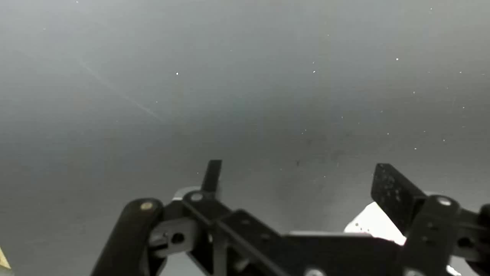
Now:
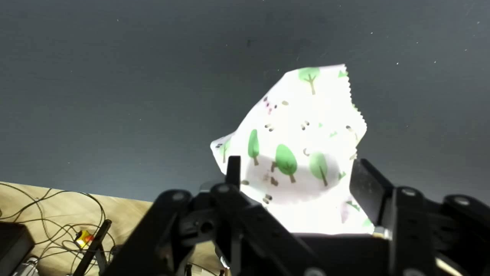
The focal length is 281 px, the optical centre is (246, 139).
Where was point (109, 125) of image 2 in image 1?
hidden
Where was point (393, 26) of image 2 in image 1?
[404, 124]
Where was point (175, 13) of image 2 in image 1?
[240, 156]
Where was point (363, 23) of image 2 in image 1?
[381, 128]
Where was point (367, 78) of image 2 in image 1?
[398, 163]
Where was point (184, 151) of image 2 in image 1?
hidden
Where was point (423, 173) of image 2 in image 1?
hidden
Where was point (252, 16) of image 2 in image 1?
[297, 144]
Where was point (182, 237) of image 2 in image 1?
on the gripper
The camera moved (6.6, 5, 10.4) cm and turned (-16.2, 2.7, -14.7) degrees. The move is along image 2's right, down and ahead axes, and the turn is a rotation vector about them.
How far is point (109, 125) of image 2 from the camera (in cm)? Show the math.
Match in image 1: hidden, so can't triangulate
Depth by eye ≈ 45.6 cm
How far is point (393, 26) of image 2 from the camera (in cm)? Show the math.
Match in image 1: (404, 124)
Lens distortion: small
Corrected for the turn = (404, 124) rotated by (16.2, -2.7, 14.7) degrees = (401, 84)
Disparity in y = 84 − 26 = 58 px
Pixels from centre = 84 − 139 = -55 px
Depth = (focal length × move down − pixels from centre × move ahead) ÷ disparity = (281 × 5 − (-55) × 10.4) ÷ 58 = (1405 − (-572)) ÷ 58 = 1977 ÷ 58 = 34.1 cm
